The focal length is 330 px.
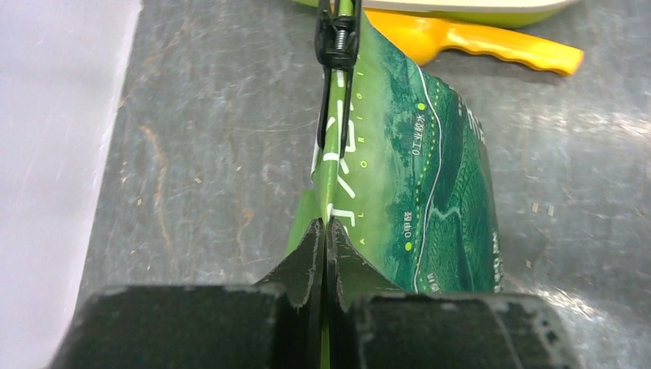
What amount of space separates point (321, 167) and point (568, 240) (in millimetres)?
262

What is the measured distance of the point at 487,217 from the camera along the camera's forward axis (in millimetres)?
237

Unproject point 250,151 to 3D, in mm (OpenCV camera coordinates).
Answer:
(-99, -42, 410)

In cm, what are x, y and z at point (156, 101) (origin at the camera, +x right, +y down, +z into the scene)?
(-25.0, -12.1, 47.2)

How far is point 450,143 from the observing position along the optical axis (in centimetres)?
21.3

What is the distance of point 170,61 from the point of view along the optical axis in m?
0.468

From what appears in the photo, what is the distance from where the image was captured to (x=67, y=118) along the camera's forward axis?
0.454 meters

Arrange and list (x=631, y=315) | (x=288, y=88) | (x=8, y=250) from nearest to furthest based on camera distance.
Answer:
(x=631, y=315) → (x=288, y=88) → (x=8, y=250)

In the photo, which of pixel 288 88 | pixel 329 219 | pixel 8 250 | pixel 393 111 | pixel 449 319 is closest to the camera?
pixel 449 319

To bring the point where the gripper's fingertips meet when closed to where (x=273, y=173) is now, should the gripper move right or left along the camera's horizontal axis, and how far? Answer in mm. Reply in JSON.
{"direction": "left", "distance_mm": 66}

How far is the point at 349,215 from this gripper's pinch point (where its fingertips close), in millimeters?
28

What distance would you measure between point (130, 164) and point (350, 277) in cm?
49.9

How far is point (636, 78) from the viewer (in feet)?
0.920

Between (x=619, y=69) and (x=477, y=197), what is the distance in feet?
0.630

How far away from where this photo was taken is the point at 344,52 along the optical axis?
155 millimetres

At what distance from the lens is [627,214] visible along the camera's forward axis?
0.276 m

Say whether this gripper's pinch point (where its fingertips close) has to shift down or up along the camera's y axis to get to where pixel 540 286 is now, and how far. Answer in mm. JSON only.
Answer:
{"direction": "down", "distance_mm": 72}

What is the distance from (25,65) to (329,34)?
453 mm

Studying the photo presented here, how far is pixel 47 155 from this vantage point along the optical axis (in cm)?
44.2

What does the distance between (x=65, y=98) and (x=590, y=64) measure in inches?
24.12

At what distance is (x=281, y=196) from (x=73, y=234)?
0.348 m

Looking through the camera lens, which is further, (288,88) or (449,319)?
(288,88)

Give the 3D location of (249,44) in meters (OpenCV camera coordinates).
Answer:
(-0.104, -0.180, 0.422)

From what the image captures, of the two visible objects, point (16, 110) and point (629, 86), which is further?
point (16, 110)

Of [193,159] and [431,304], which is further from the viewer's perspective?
[193,159]

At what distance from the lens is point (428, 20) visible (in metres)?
0.289

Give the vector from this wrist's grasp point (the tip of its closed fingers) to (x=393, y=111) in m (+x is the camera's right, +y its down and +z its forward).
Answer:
(0.039, -0.063, 0.049)
